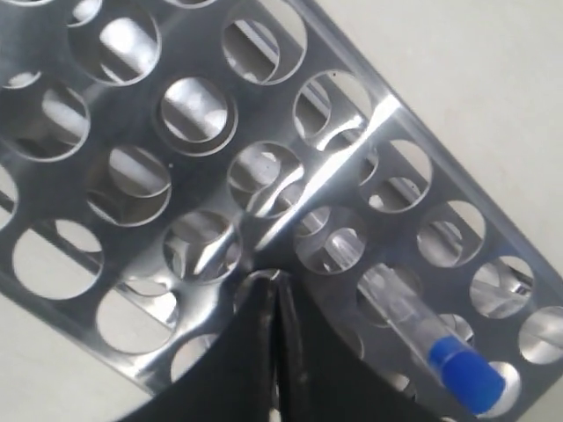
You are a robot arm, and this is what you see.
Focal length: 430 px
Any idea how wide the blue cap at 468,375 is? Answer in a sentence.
Measured across, the blue cap at 468,375 comes to 0.011 m.
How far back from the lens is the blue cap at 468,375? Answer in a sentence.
The blue cap at 468,375 appears at a camera distance of 0.103 m.
